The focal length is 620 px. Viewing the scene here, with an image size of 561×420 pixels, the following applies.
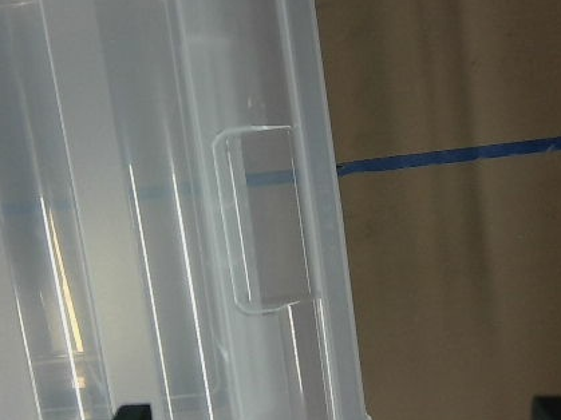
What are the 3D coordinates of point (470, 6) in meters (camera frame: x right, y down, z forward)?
(0.138, -0.148, 0.444)

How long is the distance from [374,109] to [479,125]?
8.0cm

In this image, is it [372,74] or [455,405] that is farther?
[455,405]

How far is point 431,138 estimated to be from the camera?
46.1cm

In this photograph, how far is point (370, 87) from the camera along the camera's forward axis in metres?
0.456

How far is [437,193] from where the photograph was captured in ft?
1.534

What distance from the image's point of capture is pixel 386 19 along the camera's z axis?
0.447 metres

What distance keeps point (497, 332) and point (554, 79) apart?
19.7cm

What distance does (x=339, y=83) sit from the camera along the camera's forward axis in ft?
1.501

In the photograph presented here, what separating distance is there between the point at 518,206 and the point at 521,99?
80mm

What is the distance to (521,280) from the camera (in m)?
0.477

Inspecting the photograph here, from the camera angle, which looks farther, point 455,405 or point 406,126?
point 455,405

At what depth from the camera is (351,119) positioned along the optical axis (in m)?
0.460

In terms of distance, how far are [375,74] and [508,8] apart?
0.106 meters

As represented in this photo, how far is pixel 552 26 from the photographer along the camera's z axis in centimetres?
44.5

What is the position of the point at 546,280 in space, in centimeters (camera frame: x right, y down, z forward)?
(20.5, 5.4, 47.6)

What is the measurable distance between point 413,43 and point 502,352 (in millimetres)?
248

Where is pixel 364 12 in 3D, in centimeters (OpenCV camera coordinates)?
(6.1, -14.4, 44.7)

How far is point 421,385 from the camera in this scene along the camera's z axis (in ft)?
1.617

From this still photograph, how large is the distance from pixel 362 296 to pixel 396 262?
3.7 cm
